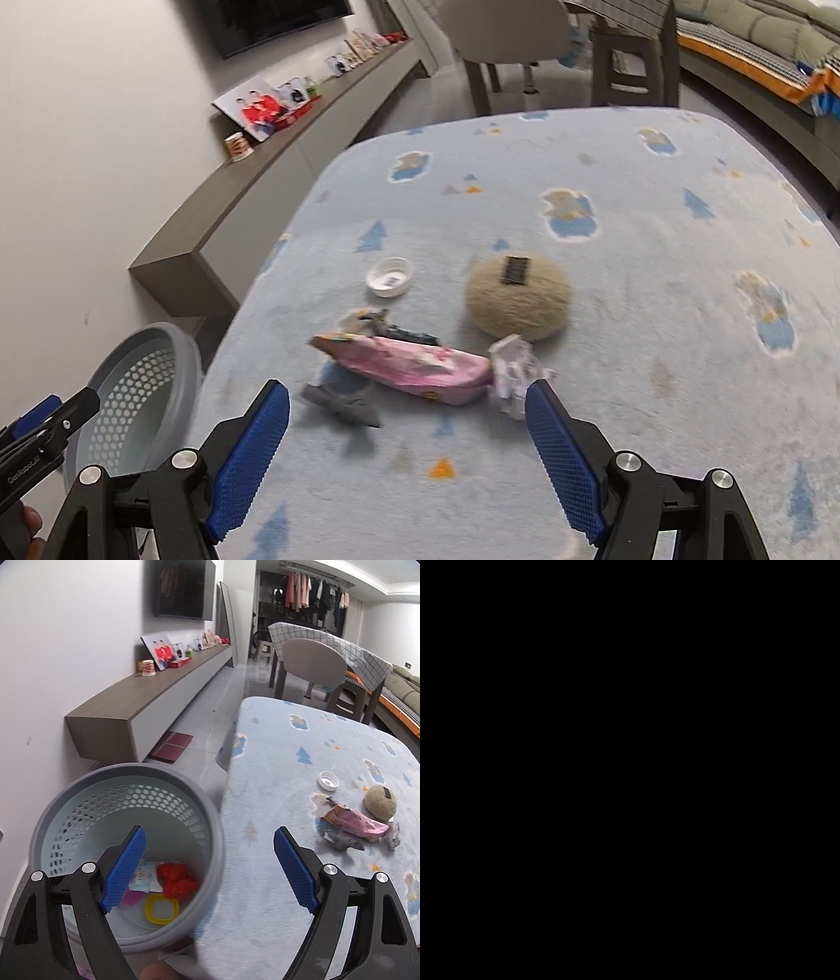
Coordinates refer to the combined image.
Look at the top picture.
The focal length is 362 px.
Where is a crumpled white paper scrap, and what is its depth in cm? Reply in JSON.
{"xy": [514, 369], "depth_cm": 19.6}
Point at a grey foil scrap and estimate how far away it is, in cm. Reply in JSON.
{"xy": [346, 404], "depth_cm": 22.9}
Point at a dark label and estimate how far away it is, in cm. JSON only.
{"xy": [515, 270], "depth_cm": 23.2}
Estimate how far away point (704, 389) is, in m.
0.169
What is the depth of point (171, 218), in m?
0.864
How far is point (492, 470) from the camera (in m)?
0.188
